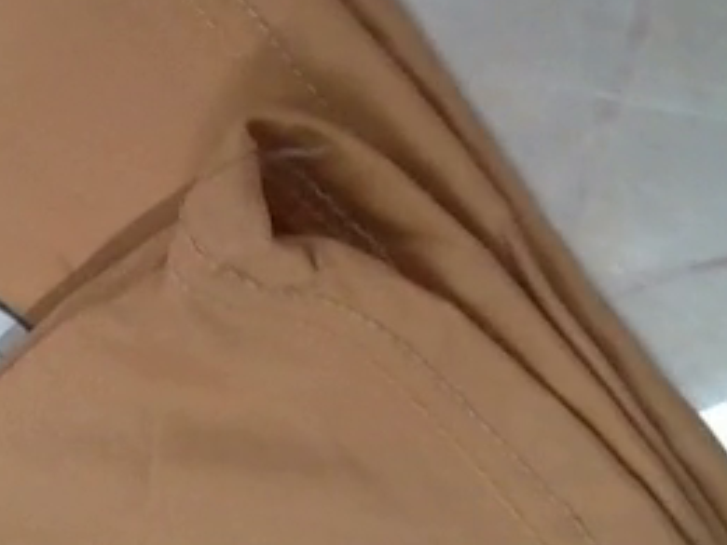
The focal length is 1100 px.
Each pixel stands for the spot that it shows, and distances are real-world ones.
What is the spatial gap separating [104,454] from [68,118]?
59 mm

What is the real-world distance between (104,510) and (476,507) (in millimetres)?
66

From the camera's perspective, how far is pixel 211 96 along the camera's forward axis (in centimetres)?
16.3

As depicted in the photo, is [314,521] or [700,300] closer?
[700,300]

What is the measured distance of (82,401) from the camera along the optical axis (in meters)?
0.186

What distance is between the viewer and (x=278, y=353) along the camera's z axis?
6.83 inches

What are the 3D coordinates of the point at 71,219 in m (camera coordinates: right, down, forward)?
(-0.048, -0.009, 0.175)

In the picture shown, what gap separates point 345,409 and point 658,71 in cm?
6.7

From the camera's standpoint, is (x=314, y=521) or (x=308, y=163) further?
(x=314, y=521)

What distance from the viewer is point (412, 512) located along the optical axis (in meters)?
0.177

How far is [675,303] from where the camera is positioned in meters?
0.158

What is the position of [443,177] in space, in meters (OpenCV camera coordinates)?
(0.011, -0.013, 0.158)

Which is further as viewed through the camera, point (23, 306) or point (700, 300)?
point (23, 306)

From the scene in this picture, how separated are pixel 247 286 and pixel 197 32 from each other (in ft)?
0.128

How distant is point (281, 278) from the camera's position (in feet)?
0.500

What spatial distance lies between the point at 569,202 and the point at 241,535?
7.8cm

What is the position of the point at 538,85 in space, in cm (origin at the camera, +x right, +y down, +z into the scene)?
(2.3, -2.5, 15.3)

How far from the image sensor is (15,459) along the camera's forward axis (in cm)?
19.3

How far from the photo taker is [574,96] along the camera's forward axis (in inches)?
5.98

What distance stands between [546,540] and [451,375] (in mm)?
29

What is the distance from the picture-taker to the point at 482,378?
0.166 metres
